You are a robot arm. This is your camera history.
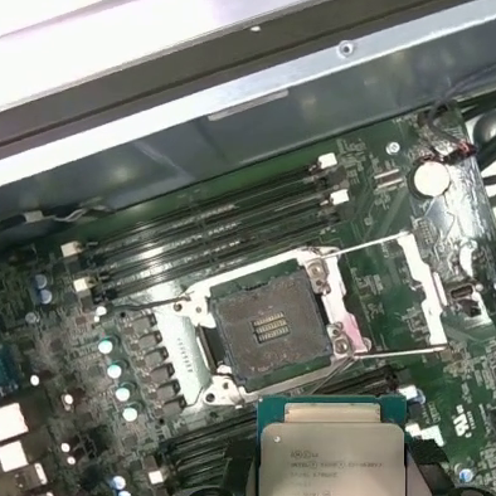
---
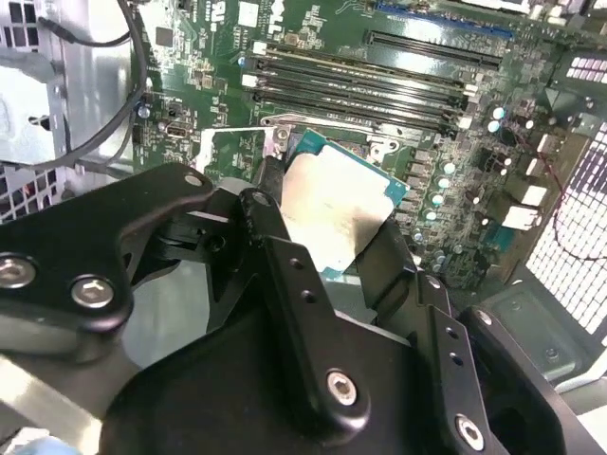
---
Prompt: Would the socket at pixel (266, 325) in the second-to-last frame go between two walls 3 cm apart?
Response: no

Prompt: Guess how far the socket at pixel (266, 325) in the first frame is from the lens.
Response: 28.9 cm

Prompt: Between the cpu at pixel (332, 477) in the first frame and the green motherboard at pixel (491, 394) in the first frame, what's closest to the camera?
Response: the cpu

